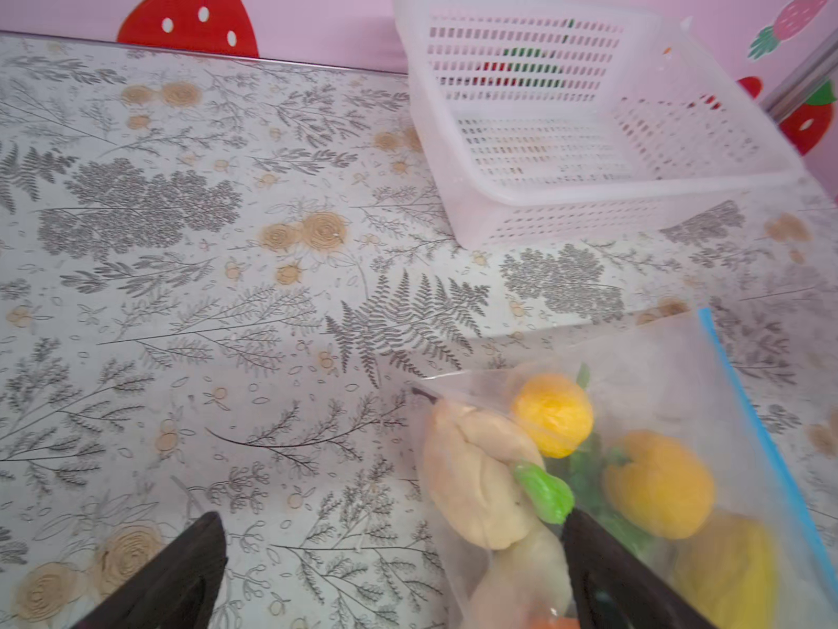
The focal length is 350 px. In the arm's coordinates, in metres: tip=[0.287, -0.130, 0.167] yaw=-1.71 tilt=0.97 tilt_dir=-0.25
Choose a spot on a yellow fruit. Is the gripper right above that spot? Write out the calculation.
Yellow fruit: at (661, 488)
Where the gripper would land: (355, 534)
Gap right in the image: about 0.201 m
Gap up in the image: about 0.024 m
Image right, in the arm's axes = (cos(yaw), sin(yaw)) = (cos(-1.71), sin(-1.71)) = (-0.139, -0.990)
Image up, in the arm's axes = (-sin(yaw), cos(yaw)) = (0.990, -0.139)
Move = gap right * image right + gap up * image up = 0.201 * (-0.139, -0.990) + 0.024 * (0.990, -0.139) = (-0.004, -0.202) m
New position = tip + move = (0.287, -0.130) + (-0.004, -0.202) = (0.283, -0.332) m
Distance to move = sqrt((-0.004)^2 + (-0.202)^2) = 0.202 m
Lined up (within 0.02 m)? 0.202 >= 0.02, so no
